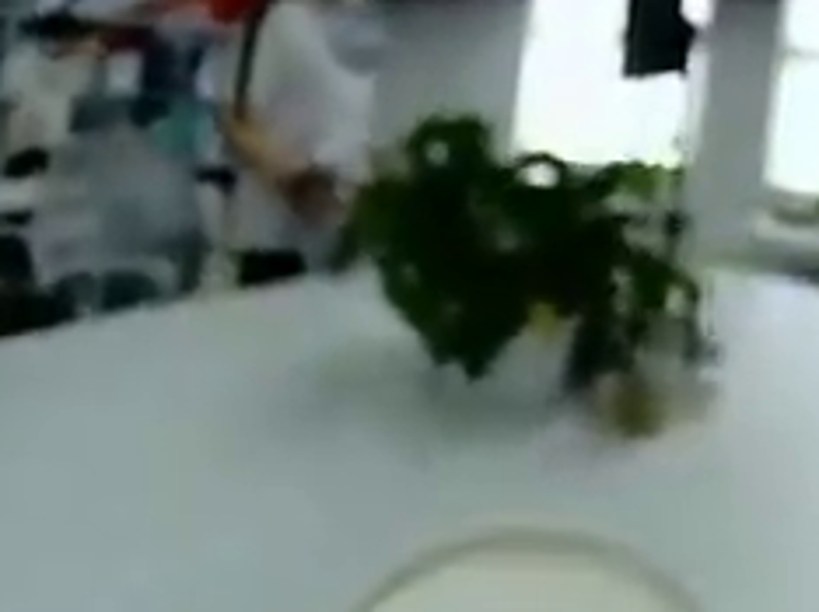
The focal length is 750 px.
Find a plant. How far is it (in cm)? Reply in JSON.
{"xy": [488, 246], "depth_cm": 67.1}
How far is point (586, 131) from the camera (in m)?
5.365
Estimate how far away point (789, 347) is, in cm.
119.2
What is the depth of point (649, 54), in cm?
206.2
